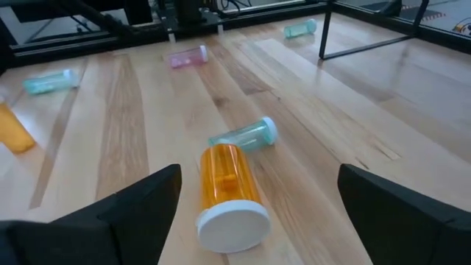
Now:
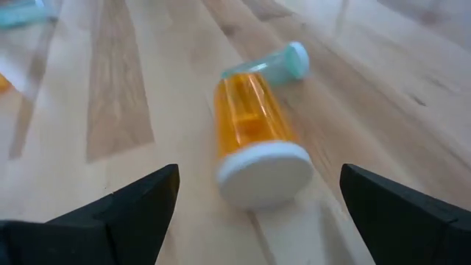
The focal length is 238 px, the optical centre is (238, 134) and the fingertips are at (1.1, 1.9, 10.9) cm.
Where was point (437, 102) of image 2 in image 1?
[381, 167]
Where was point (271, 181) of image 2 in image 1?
[239, 230]
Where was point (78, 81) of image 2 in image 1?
[92, 142]
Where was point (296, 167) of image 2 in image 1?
[257, 221]
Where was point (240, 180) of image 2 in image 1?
[215, 228]
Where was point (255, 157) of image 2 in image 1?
[226, 210]
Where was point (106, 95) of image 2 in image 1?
[114, 155]
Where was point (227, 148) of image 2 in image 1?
[207, 201]
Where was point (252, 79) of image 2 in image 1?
[232, 149]
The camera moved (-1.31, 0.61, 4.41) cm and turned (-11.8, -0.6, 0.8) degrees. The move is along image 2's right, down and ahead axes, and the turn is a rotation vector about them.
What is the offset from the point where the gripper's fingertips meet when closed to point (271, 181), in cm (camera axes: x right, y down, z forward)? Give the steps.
Same point in image 1: (239, 230)
Lens distortion: small
With the camera's turn undone = (239, 230) rotated by (11.8, 0.6, -0.8) degrees = (242, 177)
Disparity in x = 242 - 271 = -29 px
Pixels from centre = 242 - 238 = 4 px
Depth = (focal length * move right - pixels from centre * move ahead) / disparity = (238 * (-1.31) - 4 * 4.41) / (-29) = (-311.78 - 17.64) / (-29) = -329.42 / (-29) = 11.4 cm
Right of the camera = (x - centre x) * depth / focal length = (271 - 238) * 11.4 / 238 = 1.6 cm
Down from the camera = (y - centre y) * depth / focal length = (181 - 134) * 11.4 / 238 = 2.3 cm
Offset = (right, down, depth) - fingertips = (1.6, 2.3, 11.4) - (1.1, 1.9, 10.9) = (0.5, 0.4, 0.5) cm
Would the fingertips close on that exact spot? yes
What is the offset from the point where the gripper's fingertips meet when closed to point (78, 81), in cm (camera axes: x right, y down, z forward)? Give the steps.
Same point in image 1: (92, 142)
Lens distortion: small
With the camera's turn undone = (92, 142) rotated by (11.8, 0.6, -0.8) degrees = (93, 95)
Disparity in x = 93 - 78 = 15 px
Pixels from centre = 93 - 238 = -145 px
Depth = (focal length * move right - pixels from centre * move ahead) / disparity = (238 * (-1.31) - (-145) * 4.41) / 15 = (-311.78 - (-639.45)) / 15 = 327.67 / 15 = 21.8 cm
Right of the camera ≈ -14.9 cm
Down from the camera ≈ -4.9 cm
Offset = (right, down, depth) - fingertips = (-14.9, -4.9, 21.8) - (1.1, 1.9, 10.9) = (-16.0, -6.8, 10.9) cm
Would the fingertips close on that exact spot? no
